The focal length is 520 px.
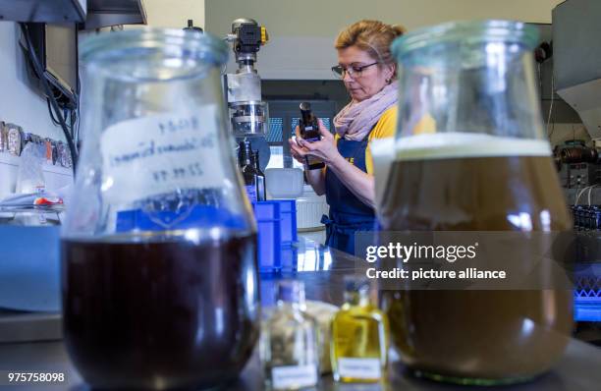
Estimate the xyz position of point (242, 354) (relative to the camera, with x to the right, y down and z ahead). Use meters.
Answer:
(-0.04, 0.10, 0.34)

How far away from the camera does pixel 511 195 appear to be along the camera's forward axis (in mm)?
323

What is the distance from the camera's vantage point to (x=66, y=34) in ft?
5.92

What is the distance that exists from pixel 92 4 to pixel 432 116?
1.85 metres

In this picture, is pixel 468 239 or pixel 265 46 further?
pixel 265 46

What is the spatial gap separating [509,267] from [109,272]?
0.26 m

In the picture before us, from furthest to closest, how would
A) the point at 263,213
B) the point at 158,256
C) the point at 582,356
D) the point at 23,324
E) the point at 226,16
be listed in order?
the point at 226,16 → the point at 263,213 → the point at 23,324 → the point at 582,356 → the point at 158,256

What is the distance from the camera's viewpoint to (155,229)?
13.4 inches

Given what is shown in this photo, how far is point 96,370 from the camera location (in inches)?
12.6

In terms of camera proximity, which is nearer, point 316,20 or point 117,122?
point 117,122

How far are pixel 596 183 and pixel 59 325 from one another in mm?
3792

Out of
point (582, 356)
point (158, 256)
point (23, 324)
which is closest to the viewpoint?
point (158, 256)

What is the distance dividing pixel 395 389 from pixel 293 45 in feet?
13.6

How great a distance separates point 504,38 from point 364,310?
7.8 inches

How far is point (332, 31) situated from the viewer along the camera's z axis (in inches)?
169

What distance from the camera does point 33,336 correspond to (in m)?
0.55

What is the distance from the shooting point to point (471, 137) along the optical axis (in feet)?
1.10

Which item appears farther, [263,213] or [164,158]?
[263,213]

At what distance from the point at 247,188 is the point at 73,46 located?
1.00 m

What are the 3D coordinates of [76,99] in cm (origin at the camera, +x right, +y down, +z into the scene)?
(-84, -36, 194)

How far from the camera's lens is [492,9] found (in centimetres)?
442

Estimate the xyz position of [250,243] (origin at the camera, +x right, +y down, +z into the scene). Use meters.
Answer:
(-0.03, 0.03, 0.36)

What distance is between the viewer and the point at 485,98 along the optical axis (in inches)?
13.6
